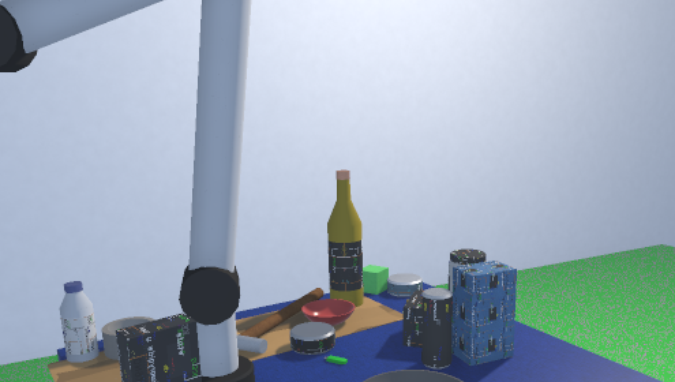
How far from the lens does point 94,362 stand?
3.793 feet

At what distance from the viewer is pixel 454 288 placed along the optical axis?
1103 mm

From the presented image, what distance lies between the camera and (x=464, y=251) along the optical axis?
129.2 cm

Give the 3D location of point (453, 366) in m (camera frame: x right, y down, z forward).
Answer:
(0.204, 0.308, 1.075)

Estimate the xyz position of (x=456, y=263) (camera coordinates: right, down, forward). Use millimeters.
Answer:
(242, 149, 1260)

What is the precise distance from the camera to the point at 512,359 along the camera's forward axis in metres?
1.09

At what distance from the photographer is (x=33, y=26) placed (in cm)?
86.7

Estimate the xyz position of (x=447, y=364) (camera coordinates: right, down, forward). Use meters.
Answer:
(0.193, 0.303, 1.068)

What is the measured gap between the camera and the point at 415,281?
145.3cm

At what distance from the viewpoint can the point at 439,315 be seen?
104.7cm

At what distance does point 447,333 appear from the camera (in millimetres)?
1058

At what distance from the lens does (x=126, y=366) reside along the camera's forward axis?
2.634 ft
